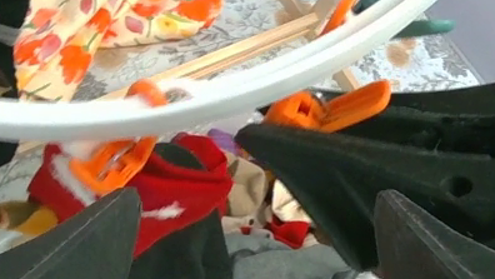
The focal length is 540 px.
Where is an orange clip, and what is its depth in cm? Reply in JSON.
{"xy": [299, 111], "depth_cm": 20.8}
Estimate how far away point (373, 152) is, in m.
0.192
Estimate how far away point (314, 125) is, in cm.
20.6
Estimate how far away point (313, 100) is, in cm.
20.6
